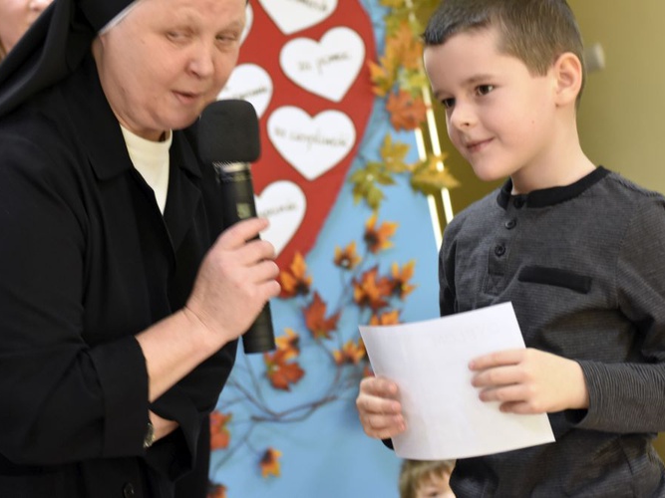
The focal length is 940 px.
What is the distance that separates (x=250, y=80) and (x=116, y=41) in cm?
175

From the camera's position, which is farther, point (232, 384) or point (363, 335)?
point (232, 384)

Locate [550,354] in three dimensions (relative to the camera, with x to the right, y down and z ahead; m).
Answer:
(0.34, 0.16, 1.46)

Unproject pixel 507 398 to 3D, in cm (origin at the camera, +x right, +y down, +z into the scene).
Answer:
(26, 22, 141)

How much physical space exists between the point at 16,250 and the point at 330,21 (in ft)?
7.25

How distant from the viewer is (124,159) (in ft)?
4.99

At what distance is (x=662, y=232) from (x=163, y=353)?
814 mm

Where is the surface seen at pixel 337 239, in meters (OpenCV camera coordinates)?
(0.02, -0.03, 3.33)

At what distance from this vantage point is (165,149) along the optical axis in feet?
5.40

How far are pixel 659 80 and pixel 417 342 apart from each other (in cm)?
357

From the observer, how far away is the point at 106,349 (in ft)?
4.54

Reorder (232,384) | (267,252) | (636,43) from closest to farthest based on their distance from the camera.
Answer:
(267,252) < (232,384) < (636,43)

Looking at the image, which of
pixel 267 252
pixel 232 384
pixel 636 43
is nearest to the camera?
pixel 267 252

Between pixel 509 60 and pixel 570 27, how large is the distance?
0.20 meters

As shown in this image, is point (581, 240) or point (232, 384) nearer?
point (581, 240)

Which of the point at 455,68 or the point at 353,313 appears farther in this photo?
the point at 353,313

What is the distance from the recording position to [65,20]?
146cm

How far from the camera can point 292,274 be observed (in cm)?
324

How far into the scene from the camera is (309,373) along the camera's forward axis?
3.26 m

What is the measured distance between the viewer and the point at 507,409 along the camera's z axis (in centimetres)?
144

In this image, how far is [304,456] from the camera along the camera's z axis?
322 centimetres

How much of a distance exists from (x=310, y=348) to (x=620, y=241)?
185cm

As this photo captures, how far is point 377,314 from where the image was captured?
3384mm
